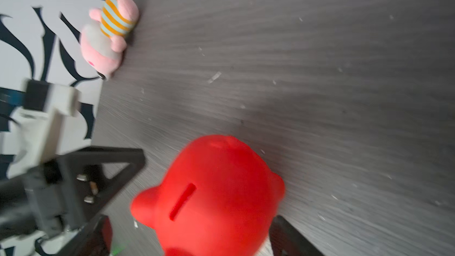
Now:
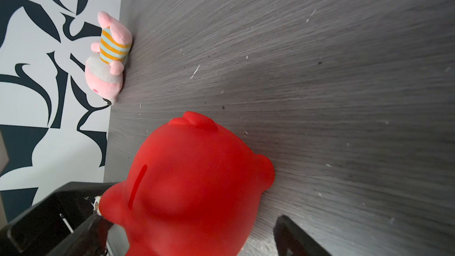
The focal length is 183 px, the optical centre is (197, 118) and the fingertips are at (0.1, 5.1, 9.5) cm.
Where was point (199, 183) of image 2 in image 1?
[240, 205]
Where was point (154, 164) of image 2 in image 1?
[201, 185]
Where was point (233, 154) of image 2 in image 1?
[263, 179]
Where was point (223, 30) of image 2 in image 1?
[252, 46]
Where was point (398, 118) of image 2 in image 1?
[398, 176]
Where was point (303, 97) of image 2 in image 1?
[323, 136]
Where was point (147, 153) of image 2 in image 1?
[190, 171]
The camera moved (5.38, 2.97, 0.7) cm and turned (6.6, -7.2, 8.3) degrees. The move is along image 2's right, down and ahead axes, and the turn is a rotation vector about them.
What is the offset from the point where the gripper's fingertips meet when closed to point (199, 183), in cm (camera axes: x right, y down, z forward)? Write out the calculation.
Match in image 1: (240, 205)
Lens distortion: small
Without the rotation = (240, 205) rotated by (-6.6, 7.2, -8.3) degrees = (284, 227)
Parallax in x = 284 - 199 = 85 px
Pixels from centre = 284 - 197 = 87 px
Depth = (focal length × move right - pixels from centre × move ahead) / parallax = (183 × 5.38 - 87 × 0.7) / 85 = (984.54 - 60.9) / 85 = 923.64 / 85 = 10.9 cm
Right of the camera ≈ 0.1 cm
Down from the camera ≈ 3.6 cm
From the fingertips = (right, down, depth) - fingertips = (0.1, 3.6, 10.9) - (0.1, 5.1, 9.5) = (0.0, -1.5, 1.4) cm
Between the fingers? no
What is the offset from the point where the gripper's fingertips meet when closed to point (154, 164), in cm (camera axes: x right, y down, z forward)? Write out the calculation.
Match in image 1: (201, 185)
Lens distortion: small
Without the rotation = (201, 185) rotated by (-6.6, 7.2, -8.3) degrees = (237, 208)
Parallax in x = 237 - 154 = 83 px
Pixels from centre = 237 - 197 = 40 px
Depth = (focal length × move right - pixels from centre × move ahead) / parallax = (183 × 5.38 - 40 × 0.7) / 83 = (984.54 - 28) / 83 = 956.54 / 83 = 11.5 cm
Right of the camera ≈ -2.7 cm
Down from the camera ≈ 2.7 cm
From the fingertips = (right, down, depth) - fingertips = (-2.7, 2.7, 11.5) - (0.1, 5.1, 9.5) = (-2.8, -2.4, 2.0) cm
Between the fingers? no
